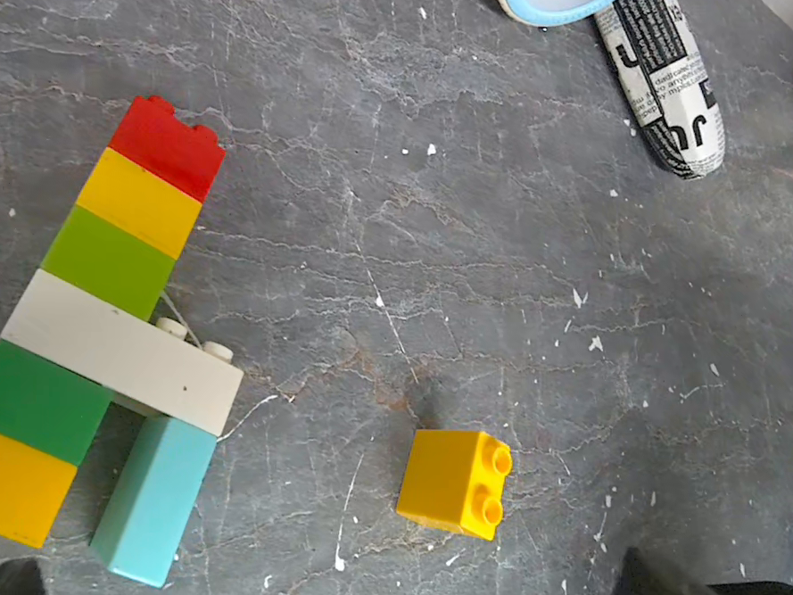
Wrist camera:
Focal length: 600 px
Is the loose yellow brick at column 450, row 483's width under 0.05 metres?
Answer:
yes
